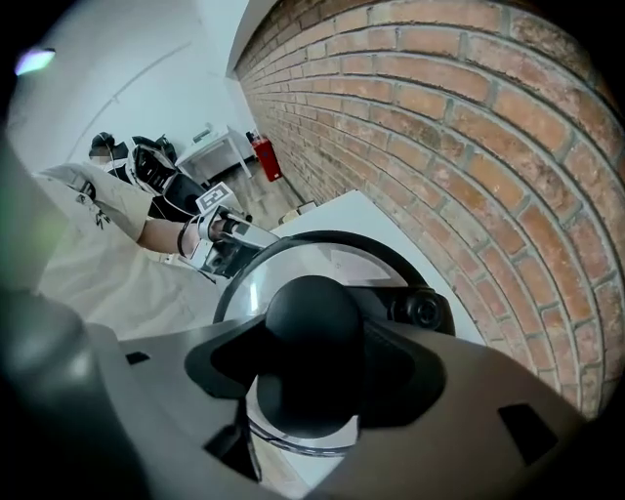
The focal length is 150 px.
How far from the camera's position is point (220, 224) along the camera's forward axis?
0.205m

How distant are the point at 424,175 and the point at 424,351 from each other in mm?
339

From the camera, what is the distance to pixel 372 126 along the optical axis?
0.299 metres

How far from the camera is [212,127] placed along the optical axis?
5.092 ft

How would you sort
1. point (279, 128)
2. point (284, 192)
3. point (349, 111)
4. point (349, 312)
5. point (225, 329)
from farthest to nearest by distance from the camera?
point (284, 192) → point (279, 128) → point (349, 111) → point (349, 312) → point (225, 329)

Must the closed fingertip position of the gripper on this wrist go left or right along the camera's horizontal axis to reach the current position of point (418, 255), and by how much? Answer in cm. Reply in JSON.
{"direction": "right", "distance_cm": 30.0}

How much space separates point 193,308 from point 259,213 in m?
1.426

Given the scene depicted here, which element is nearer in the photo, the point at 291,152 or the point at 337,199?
the point at 337,199

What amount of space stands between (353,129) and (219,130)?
228.2 cm

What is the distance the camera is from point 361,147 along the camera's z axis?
0.379 metres

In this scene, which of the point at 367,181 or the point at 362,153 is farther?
the point at 367,181

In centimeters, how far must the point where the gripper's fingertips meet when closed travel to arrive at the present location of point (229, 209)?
19.8

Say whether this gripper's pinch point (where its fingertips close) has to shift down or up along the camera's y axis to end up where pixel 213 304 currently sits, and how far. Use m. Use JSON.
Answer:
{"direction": "down", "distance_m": 0.106}

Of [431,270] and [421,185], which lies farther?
[431,270]

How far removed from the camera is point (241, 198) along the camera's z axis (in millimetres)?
1782

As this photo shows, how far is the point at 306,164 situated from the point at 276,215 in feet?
2.459

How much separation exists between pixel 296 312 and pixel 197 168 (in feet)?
9.397

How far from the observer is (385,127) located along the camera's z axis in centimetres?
27.0

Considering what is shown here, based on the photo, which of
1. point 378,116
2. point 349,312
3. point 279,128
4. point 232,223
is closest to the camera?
point 349,312

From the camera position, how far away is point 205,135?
5.209 feet

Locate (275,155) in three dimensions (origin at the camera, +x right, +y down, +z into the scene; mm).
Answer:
(-447, -1070, 1566)

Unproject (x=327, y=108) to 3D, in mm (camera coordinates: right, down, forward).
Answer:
(47, -464, 393)

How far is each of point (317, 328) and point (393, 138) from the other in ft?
1.294

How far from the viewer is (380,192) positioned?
0.417m

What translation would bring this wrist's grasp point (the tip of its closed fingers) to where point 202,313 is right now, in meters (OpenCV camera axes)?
(-0.260, 0.110, 0.182)

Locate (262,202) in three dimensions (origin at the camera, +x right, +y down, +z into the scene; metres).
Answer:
(-0.605, -0.512, 1.652)

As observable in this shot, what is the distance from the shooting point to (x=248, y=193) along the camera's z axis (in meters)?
1.801
